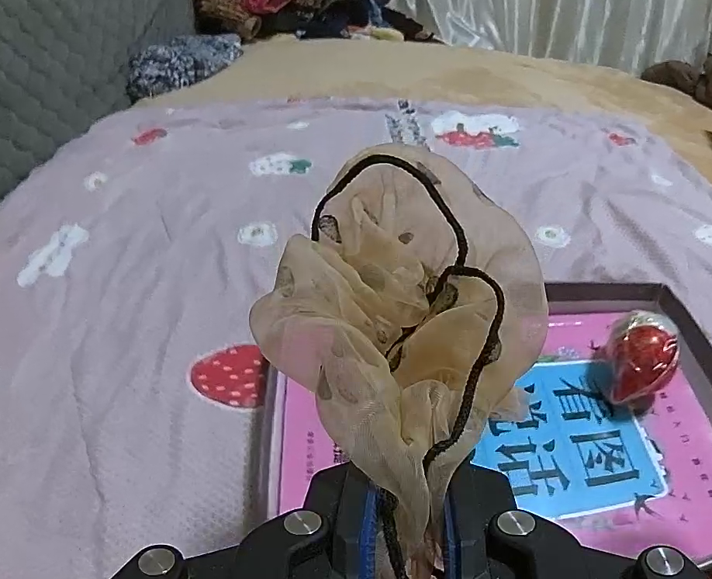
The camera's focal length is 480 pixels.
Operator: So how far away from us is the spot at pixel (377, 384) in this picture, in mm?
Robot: 101 mm.
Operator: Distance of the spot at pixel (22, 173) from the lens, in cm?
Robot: Its depth is about 62.2 cm.
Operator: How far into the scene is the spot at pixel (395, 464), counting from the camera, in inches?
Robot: Depth: 3.5 in.
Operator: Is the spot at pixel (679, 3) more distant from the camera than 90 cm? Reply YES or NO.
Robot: YES
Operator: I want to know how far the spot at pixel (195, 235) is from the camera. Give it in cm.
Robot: That's 42.8 cm.
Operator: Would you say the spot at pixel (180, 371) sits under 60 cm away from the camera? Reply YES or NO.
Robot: YES
